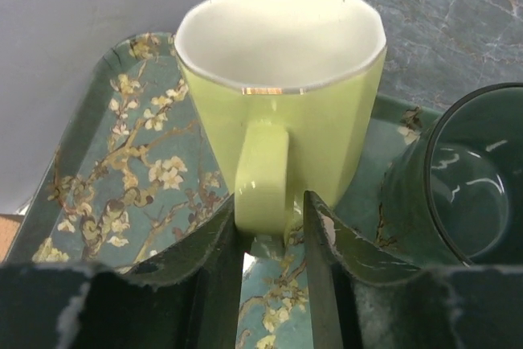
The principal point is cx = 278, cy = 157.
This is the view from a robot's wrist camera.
**If the gripper's fingertips are the origin and the axes are the camera's (x forward, y left, z up), what are the handle's coordinates in cm?**
(-3.1, 0.4, 1.6)

**Locate the green mug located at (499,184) relative to the gripper fingertips. Express the answer as x, y, z in cm on the camera axes x forward, y left, z up.**
(6.8, -14.1, 0.1)

